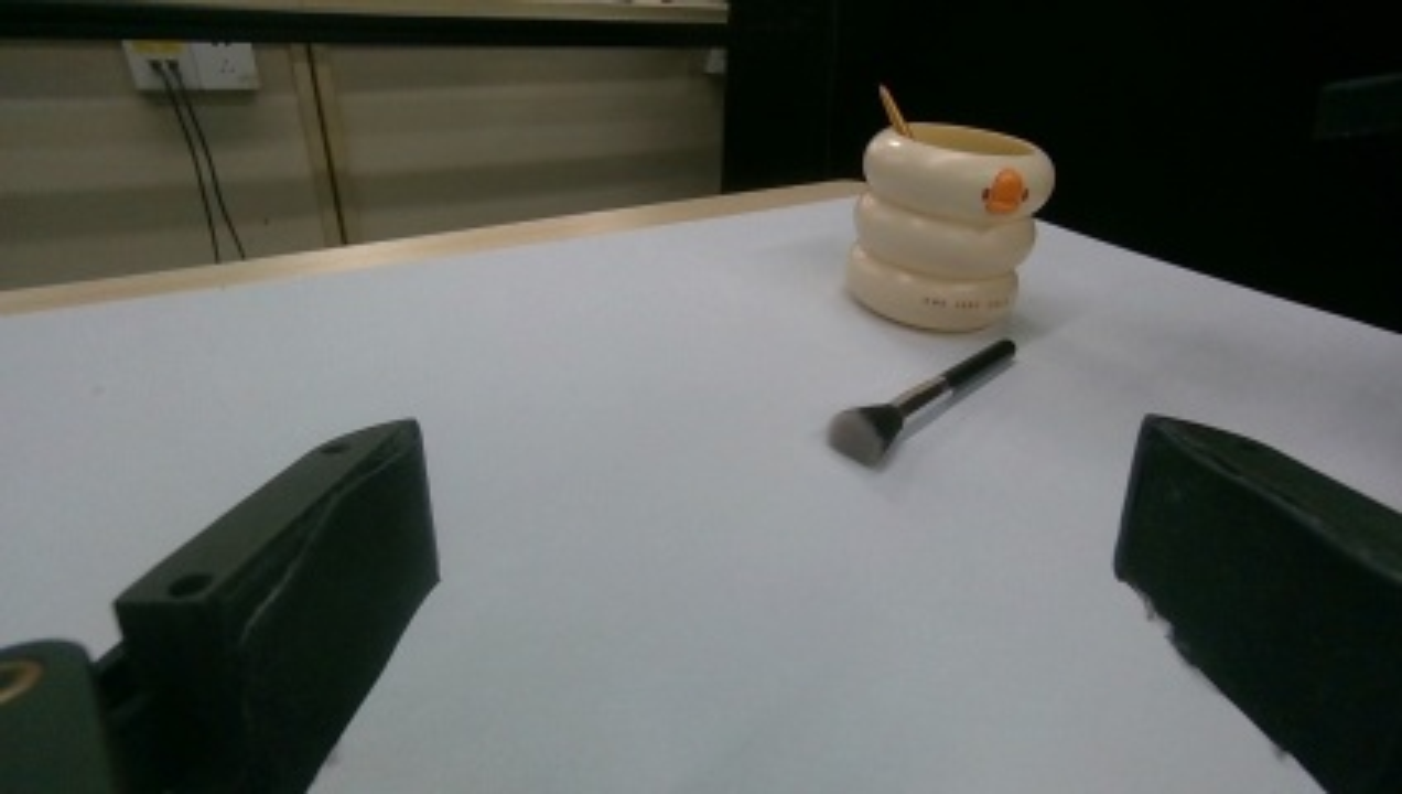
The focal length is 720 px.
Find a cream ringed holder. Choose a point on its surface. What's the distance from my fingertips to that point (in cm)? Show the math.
Where the fingertips would meet: at (766, 438), depth ≈ 11.2 cm
Cream ringed holder: at (947, 229), depth ≈ 37.7 cm
Forward = object depth - fingertip depth = 37.7 - 11.2 = 26.5 cm
Right of the fingertips ≈ 12.1 cm
Down from the fingertips ≈ -9.4 cm
Straight-line distance = √(forward² + right² + down²) = √(26.5² + 12.1² + (-9.4)²) = 30.6 cm
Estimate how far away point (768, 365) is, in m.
0.360
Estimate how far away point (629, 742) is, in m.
0.181
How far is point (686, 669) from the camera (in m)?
0.201
